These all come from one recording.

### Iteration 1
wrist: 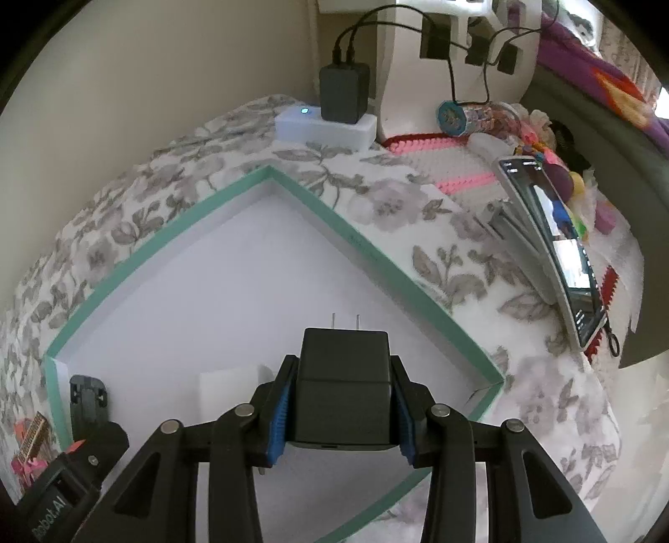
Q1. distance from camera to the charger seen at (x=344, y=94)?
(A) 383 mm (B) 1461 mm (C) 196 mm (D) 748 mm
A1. (C) 196 mm

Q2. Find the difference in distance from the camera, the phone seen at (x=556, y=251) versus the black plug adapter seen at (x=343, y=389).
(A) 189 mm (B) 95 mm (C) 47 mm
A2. (C) 47 mm

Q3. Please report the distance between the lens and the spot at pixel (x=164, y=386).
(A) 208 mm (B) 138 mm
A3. (B) 138 mm


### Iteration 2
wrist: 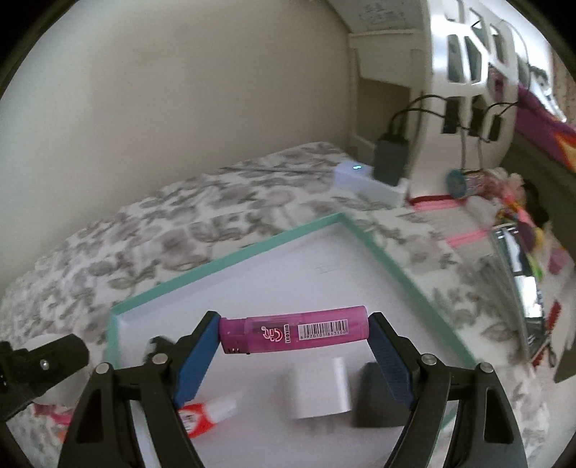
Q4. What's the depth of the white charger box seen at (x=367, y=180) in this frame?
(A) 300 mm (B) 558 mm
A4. (A) 300 mm

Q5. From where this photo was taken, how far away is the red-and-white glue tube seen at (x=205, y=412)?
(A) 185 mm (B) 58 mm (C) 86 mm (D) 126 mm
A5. (D) 126 mm

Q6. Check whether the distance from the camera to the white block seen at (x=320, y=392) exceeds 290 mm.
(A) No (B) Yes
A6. (A) No


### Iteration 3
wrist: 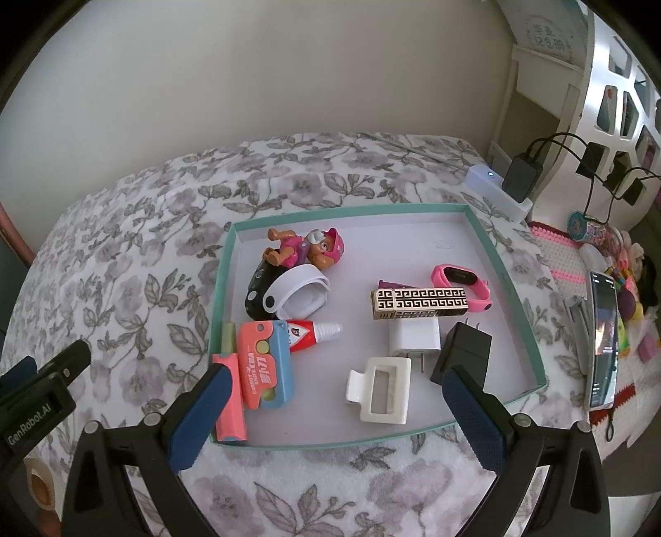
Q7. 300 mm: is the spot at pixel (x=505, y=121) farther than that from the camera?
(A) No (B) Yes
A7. (B) Yes

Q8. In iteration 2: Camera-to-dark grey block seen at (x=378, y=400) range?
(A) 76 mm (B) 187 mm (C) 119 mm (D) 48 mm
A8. (C) 119 mm

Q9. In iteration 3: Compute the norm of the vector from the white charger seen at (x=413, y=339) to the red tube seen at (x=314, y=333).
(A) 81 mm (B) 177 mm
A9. (A) 81 mm

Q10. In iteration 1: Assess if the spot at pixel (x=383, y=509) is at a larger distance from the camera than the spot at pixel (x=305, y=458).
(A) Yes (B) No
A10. (B) No

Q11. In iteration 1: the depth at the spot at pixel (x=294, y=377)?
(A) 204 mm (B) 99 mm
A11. (B) 99 mm

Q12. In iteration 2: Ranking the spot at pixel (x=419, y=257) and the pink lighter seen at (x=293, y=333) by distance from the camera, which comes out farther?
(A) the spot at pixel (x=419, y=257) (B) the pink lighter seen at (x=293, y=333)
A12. (A) the spot at pixel (x=419, y=257)

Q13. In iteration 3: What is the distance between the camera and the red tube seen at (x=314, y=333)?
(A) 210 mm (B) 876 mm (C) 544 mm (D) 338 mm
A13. (A) 210 mm

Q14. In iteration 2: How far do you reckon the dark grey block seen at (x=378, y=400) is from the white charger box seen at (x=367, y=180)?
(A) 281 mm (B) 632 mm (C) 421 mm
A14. (A) 281 mm

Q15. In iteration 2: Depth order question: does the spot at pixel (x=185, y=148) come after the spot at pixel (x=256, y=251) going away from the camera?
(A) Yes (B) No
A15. (A) Yes

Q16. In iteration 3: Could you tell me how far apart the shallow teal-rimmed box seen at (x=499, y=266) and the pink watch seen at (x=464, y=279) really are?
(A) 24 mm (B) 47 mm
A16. (B) 47 mm

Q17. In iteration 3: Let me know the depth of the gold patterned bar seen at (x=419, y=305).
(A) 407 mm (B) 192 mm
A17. (B) 192 mm

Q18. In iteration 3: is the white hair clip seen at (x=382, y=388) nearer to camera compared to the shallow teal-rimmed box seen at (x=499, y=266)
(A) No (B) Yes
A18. (B) Yes

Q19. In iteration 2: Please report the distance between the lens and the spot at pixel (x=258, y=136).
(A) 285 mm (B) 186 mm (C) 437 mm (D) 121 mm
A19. (C) 437 mm

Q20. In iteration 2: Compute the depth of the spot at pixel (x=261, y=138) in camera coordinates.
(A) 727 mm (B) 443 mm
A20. (B) 443 mm

